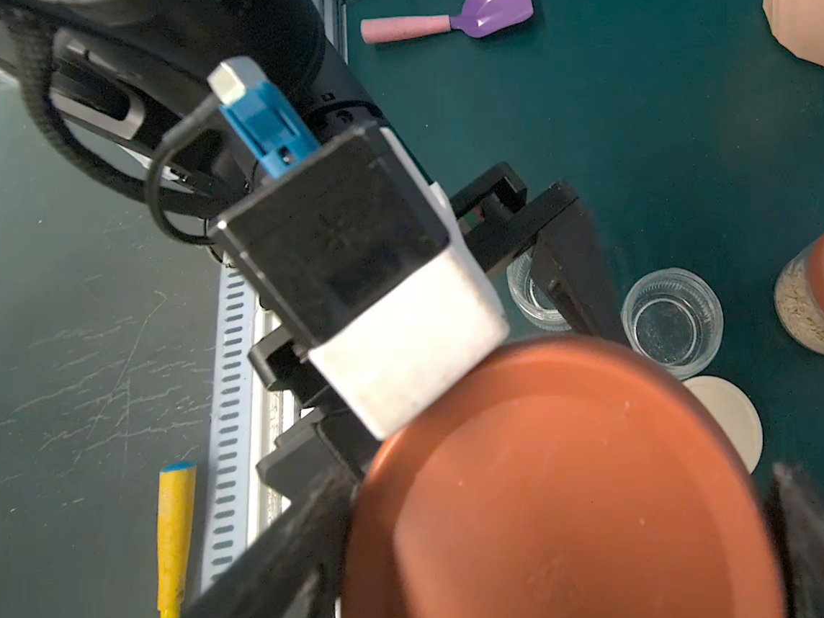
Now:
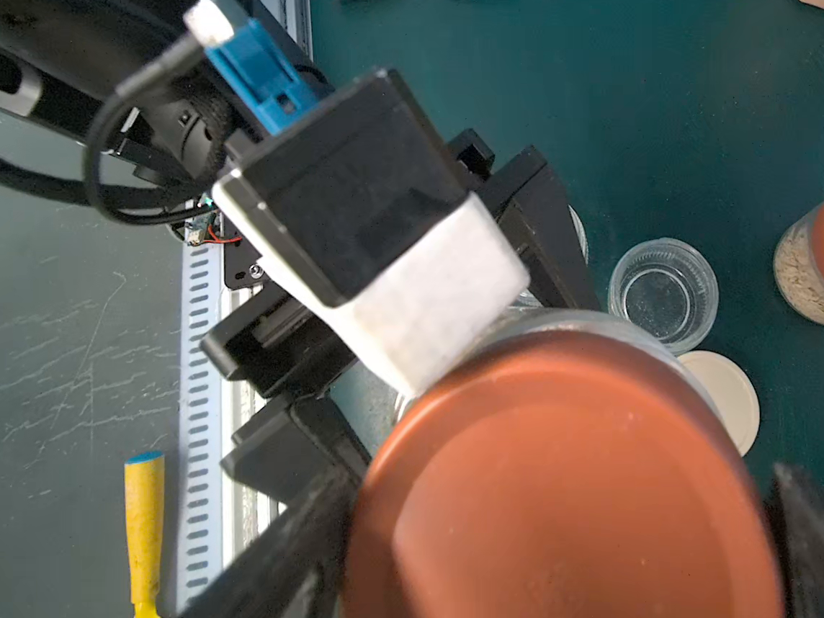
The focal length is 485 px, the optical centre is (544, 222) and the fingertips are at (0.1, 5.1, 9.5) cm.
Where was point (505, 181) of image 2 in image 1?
[535, 214]
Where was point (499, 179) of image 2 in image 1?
[529, 212]
